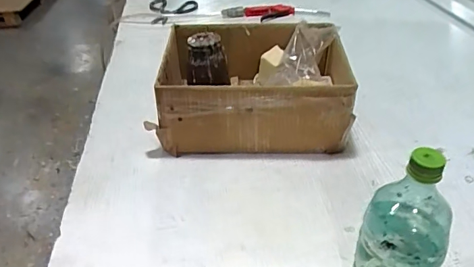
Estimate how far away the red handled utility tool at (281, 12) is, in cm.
126.1
